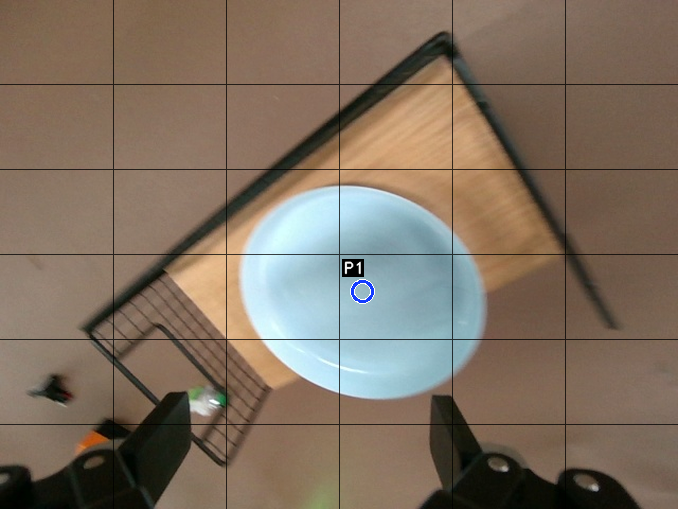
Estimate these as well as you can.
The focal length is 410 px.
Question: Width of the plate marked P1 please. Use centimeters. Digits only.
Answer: 18.1

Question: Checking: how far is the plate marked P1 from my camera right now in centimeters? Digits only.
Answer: 32.0

